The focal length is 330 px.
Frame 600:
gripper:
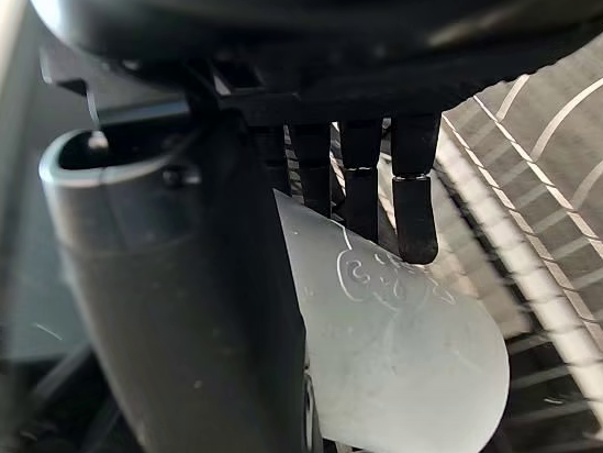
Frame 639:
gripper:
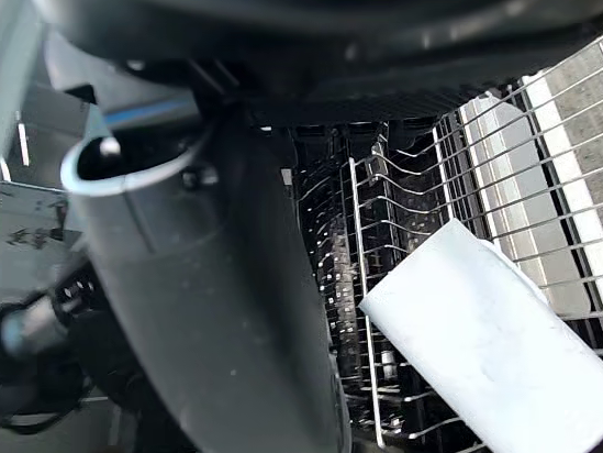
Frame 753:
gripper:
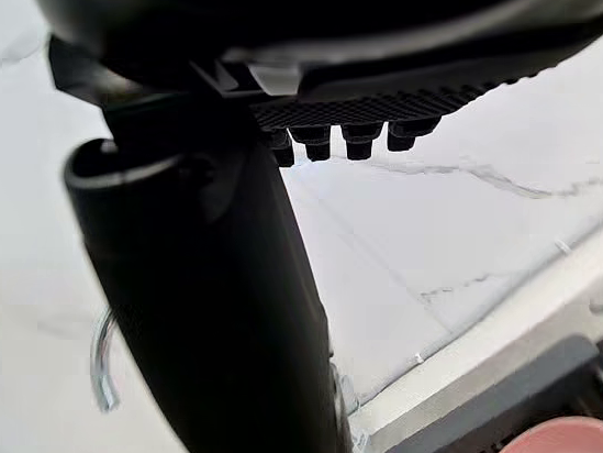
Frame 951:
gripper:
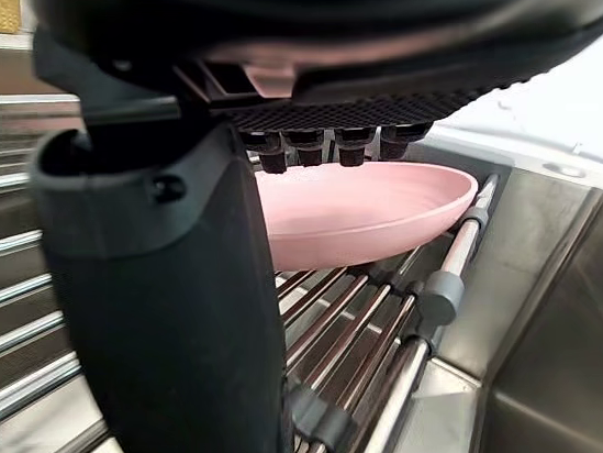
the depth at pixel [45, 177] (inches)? 1.8
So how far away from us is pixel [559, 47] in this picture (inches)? 2.1
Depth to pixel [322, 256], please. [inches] 6.5
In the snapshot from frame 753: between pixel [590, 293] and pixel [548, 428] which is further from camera pixel [590, 293]
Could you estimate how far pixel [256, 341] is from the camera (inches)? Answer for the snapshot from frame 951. 2.5
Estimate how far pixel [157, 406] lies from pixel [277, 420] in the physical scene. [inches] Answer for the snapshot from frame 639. 7.4
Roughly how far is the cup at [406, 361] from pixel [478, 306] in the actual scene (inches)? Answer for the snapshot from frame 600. 1.7
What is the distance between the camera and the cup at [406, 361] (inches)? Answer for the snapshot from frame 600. 4.0
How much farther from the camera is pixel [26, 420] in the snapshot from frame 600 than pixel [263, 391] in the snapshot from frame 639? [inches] 1.8
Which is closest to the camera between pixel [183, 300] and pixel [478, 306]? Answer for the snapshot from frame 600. pixel [183, 300]
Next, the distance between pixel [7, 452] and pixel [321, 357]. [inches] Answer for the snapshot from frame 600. 4.3
